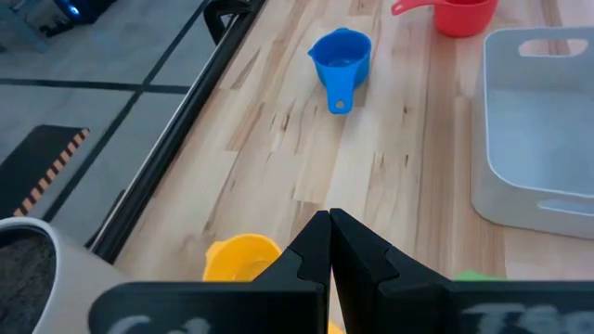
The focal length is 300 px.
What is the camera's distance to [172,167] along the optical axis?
0.409 m

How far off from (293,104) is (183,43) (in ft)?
7.091

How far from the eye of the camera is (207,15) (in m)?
0.582

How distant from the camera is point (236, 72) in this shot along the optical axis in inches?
19.58

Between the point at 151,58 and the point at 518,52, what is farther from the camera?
the point at 151,58

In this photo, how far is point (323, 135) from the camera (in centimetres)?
38.7

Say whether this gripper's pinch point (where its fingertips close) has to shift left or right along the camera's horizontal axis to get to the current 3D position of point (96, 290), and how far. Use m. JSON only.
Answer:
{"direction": "left", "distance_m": 0.159}

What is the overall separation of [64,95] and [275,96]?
2449mm

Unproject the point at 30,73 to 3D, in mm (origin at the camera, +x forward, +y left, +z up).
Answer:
(2455, 2225, 798)

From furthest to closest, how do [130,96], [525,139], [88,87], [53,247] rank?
[88,87] → [130,96] → [525,139] → [53,247]

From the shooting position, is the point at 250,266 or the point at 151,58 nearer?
the point at 250,266

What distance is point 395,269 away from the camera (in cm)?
6.2

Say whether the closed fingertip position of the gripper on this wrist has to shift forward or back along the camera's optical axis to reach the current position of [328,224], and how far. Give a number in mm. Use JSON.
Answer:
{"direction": "back", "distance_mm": 20}

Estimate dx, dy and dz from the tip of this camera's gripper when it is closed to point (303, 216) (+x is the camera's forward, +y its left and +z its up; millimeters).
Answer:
(222, 6, -32)

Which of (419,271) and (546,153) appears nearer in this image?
(419,271)

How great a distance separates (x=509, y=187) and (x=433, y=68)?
24.8 centimetres

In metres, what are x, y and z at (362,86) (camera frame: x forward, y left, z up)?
(0.422, -0.088, 0.118)

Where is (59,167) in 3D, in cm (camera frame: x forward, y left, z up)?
(174.9, 141.1, 1.7)

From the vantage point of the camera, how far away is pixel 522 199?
22.9cm

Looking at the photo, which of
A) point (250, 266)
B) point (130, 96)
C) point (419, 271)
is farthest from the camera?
point (130, 96)

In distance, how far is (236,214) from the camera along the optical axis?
1.145ft

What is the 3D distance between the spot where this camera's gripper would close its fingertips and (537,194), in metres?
0.192

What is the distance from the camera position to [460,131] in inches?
13.79

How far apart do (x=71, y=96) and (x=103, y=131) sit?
1.977 ft

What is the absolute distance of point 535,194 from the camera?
0.216 metres

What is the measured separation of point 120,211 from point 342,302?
1.193ft

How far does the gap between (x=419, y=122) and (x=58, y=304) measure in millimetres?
378
